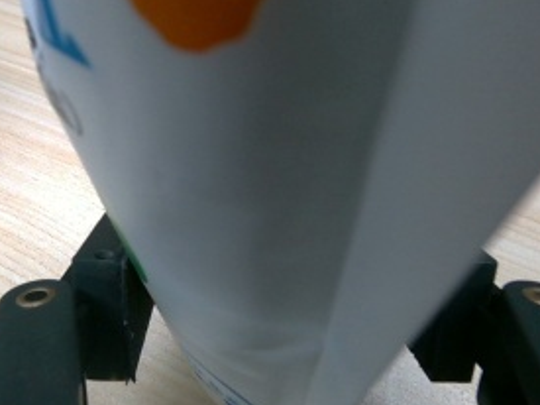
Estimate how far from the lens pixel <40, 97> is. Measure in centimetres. 17.5
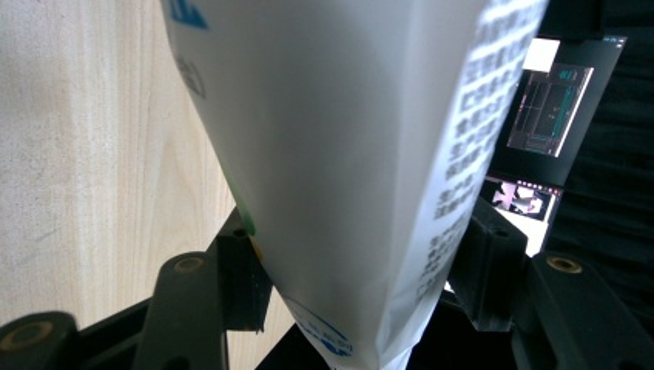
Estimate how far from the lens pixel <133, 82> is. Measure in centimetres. 16.9
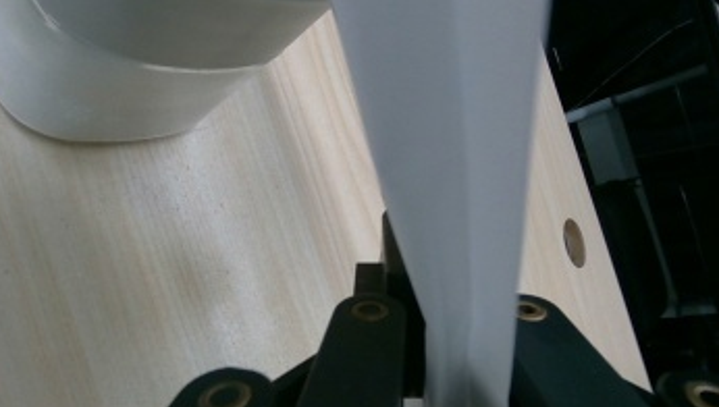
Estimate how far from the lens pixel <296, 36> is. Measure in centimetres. 13.2
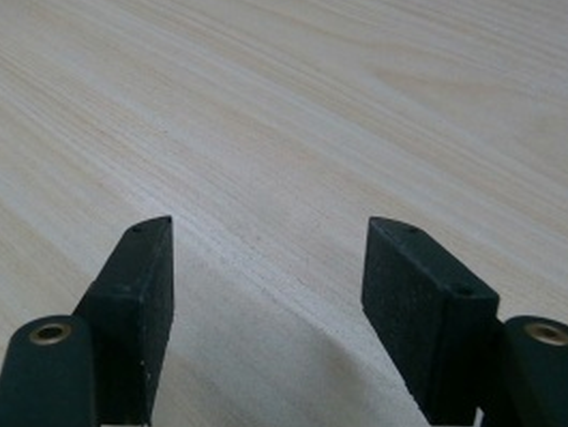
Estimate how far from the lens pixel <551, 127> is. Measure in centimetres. 17.9
